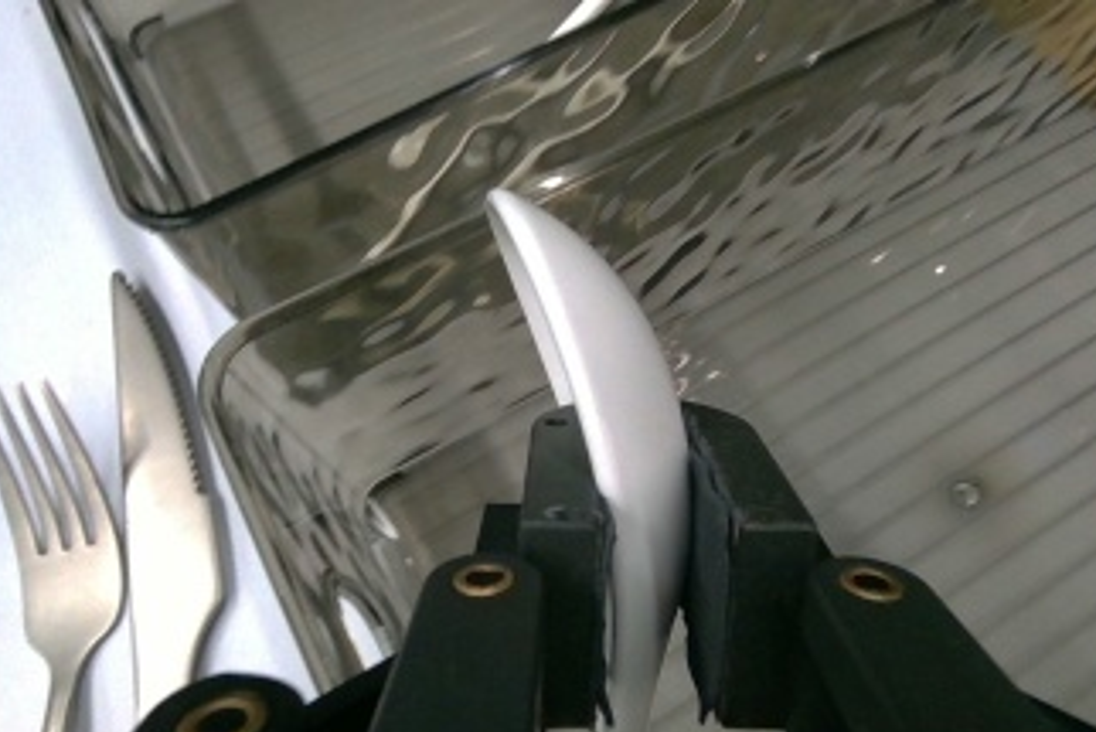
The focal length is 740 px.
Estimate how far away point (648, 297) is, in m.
0.179
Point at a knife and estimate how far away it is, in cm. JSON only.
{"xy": [171, 549], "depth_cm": 17.7}
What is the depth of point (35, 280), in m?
0.209
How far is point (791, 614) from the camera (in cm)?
7.3
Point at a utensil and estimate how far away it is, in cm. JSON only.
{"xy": [62, 529], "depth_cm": 18.1}
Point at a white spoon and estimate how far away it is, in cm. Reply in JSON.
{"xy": [604, 362], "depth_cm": 9.0}
